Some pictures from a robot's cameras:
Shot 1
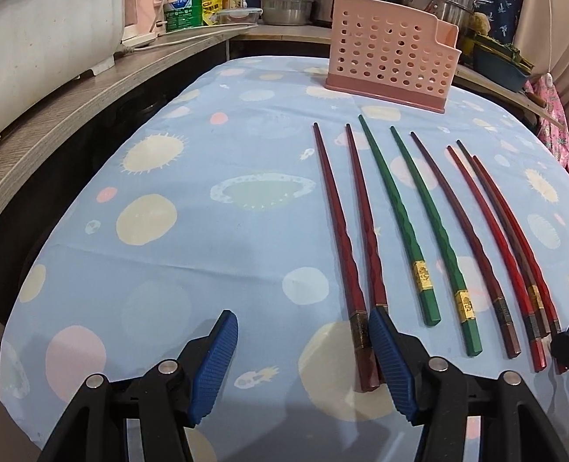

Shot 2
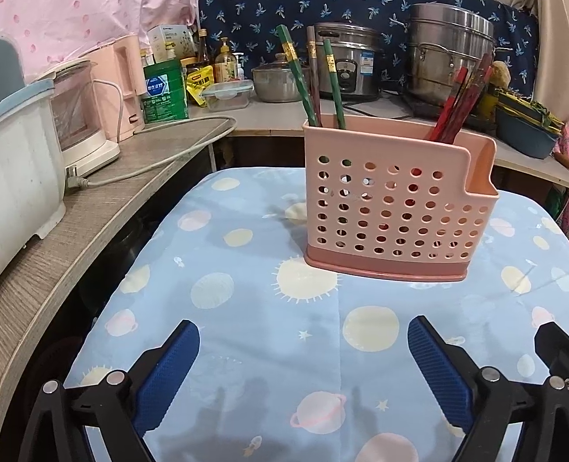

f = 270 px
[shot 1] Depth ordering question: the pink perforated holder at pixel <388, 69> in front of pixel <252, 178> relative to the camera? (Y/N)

N.

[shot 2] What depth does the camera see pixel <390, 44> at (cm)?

Approx. 81.6 centimetres.

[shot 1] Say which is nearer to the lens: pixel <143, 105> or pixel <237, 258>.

Pixel <237, 258>.

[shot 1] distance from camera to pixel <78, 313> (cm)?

Approx. 12.2 centimetres.

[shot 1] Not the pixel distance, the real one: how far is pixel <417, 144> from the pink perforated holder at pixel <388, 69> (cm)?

Approx. 14.2 centimetres.

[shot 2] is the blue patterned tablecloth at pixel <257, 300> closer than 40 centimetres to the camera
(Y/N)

Y.

